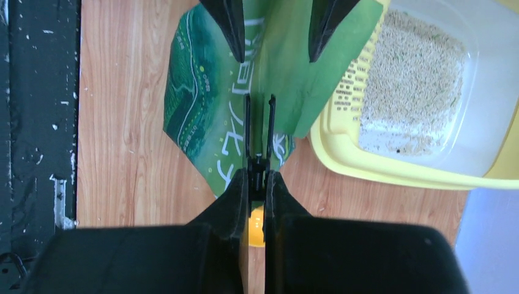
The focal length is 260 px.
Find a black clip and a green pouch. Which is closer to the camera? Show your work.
Black clip: pixel (258, 163), depth ≈ 14.7 cm
Green pouch: pixel (211, 81), depth ≈ 21.9 cm
Comparison: 14.7 < 21.9
Closer: black clip
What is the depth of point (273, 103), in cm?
15.7
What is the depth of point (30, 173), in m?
0.309
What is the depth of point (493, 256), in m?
0.519
